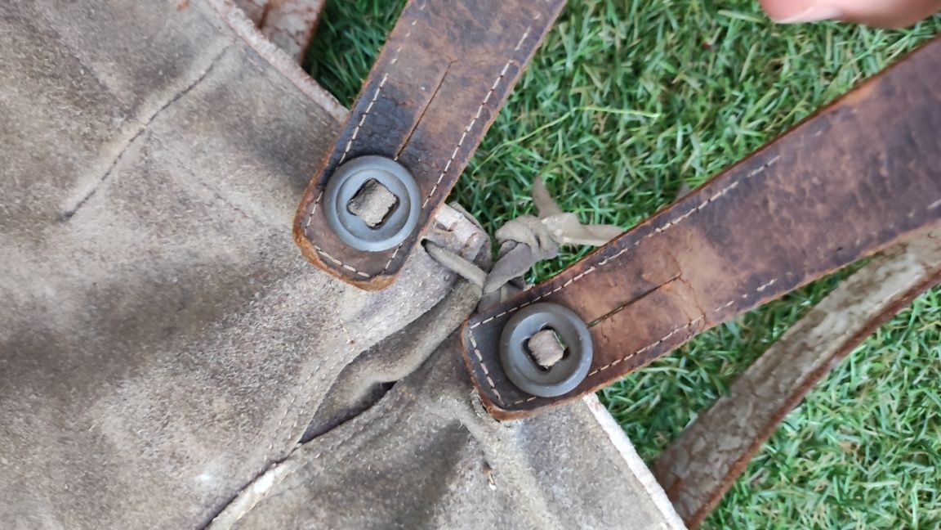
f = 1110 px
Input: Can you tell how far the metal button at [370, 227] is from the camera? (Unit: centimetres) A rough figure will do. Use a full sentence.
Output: Looking through the camera, the metal button at [370, 227] is about 30 cm away.
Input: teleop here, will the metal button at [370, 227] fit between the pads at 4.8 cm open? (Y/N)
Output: Y
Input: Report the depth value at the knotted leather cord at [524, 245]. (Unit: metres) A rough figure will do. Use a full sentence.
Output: The depth of the knotted leather cord at [524, 245] is 0.33 m.
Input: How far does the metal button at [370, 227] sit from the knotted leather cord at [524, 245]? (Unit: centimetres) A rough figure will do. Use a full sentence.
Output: The estimated distance from the metal button at [370, 227] to the knotted leather cord at [524, 245] is 5 cm.
